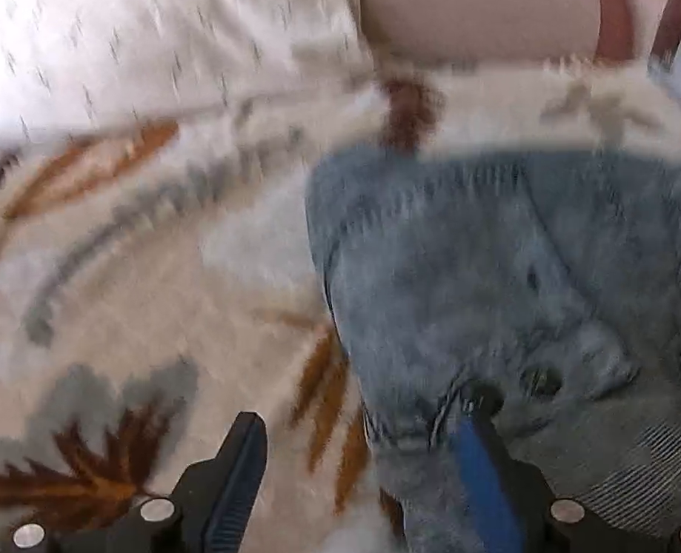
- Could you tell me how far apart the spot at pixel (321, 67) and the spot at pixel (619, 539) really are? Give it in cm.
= 38.5
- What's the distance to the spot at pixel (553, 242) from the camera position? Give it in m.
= 0.188
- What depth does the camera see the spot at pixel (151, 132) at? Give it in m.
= 0.349
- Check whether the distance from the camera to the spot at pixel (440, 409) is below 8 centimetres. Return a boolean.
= False
